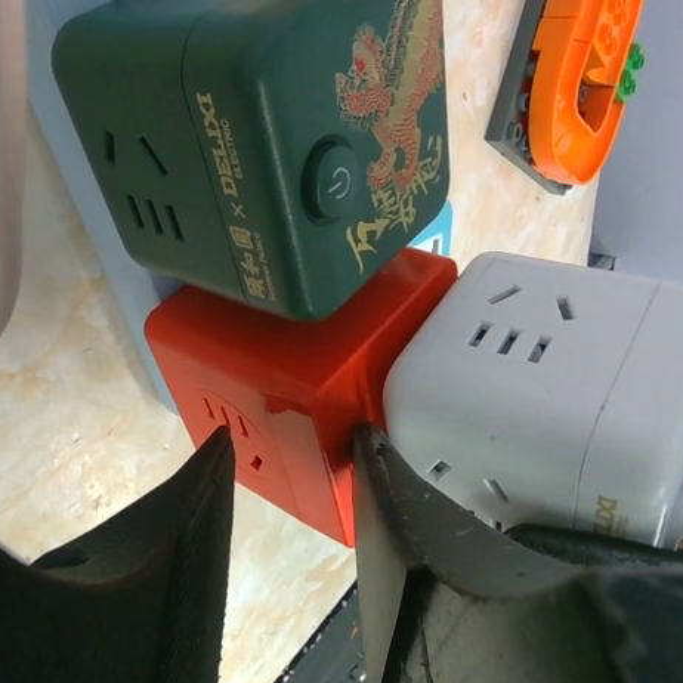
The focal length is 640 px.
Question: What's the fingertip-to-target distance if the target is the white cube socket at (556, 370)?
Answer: 2.3 inches.

